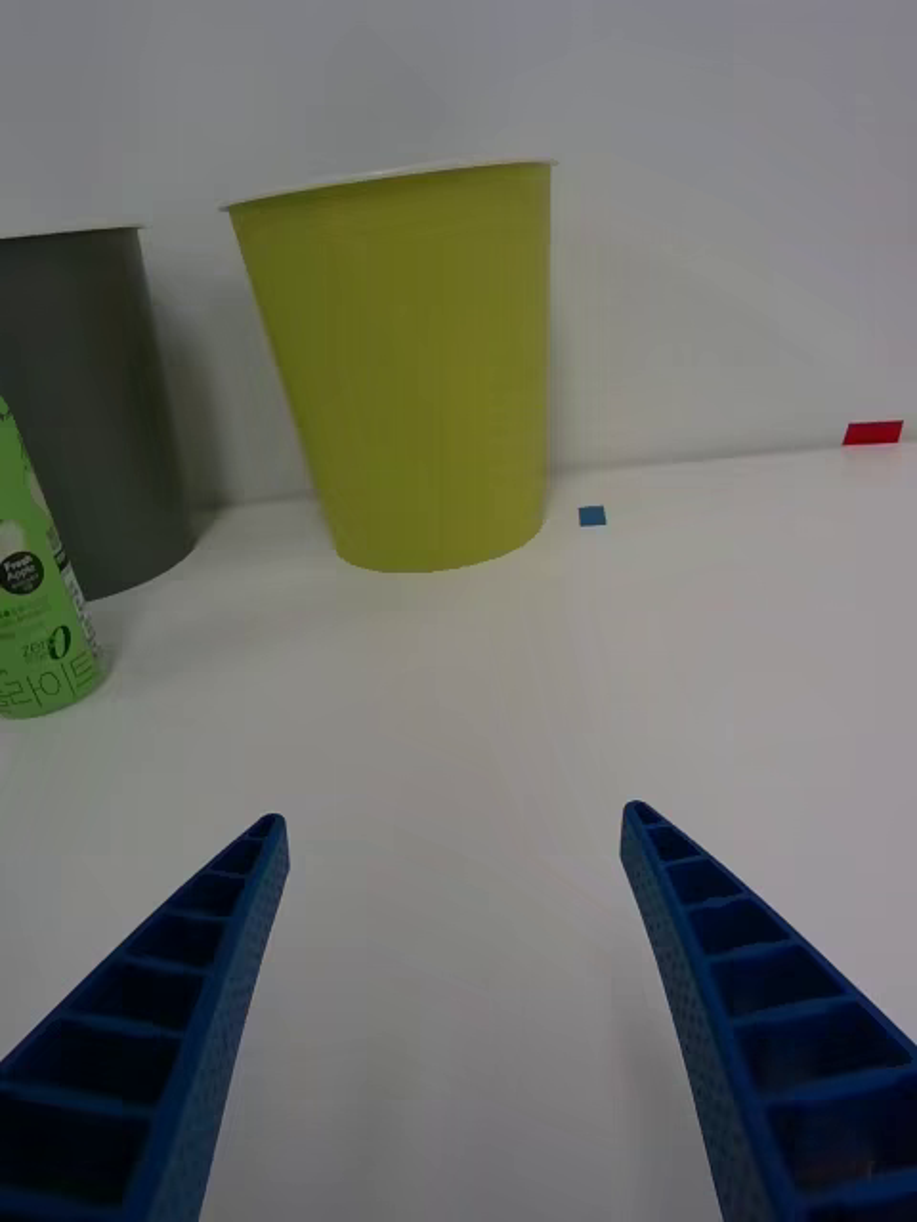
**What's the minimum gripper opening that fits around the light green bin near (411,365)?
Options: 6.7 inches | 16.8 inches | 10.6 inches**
6.7 inches

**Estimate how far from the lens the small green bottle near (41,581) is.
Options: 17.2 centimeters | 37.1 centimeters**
37.1 centimeters

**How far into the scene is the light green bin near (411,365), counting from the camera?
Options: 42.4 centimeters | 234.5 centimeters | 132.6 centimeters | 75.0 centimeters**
42.4 centimeters

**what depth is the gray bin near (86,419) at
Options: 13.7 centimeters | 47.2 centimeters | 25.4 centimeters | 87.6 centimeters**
47.2 centimeters

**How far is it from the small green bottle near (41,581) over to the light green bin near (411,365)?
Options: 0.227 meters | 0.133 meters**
0.227 meters

